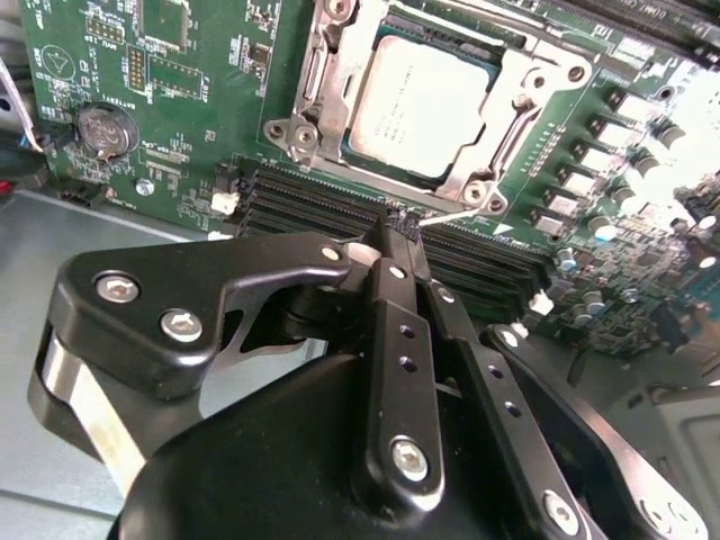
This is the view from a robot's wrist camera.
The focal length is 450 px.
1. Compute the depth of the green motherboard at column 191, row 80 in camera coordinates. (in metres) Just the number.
0.165
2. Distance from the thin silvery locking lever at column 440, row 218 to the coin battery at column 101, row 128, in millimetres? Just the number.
142
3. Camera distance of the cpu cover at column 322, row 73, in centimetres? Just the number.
15.2
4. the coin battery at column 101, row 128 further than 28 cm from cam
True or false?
False.
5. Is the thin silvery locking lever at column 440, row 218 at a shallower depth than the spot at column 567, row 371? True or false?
True.
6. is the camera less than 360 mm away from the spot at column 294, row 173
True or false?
True.
